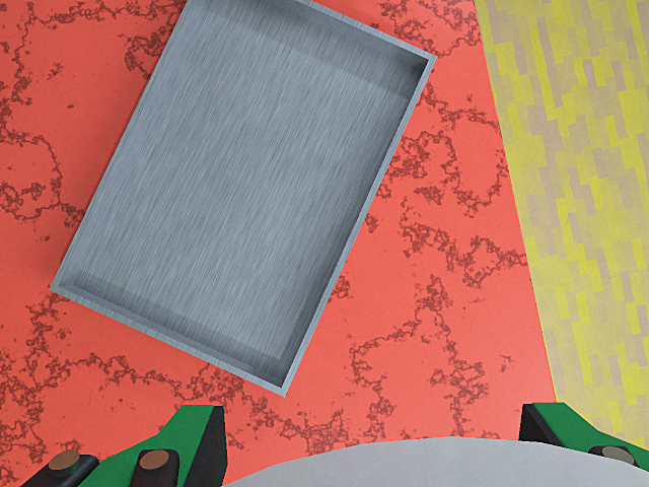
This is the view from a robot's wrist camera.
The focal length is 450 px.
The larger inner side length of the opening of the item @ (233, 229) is 24.2 cm.
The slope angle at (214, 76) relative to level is 0°.
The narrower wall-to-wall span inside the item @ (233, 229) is 16.3 cm.
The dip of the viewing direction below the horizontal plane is 87°.
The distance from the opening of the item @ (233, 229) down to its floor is 1.8 cm.
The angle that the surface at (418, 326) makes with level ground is 0°.
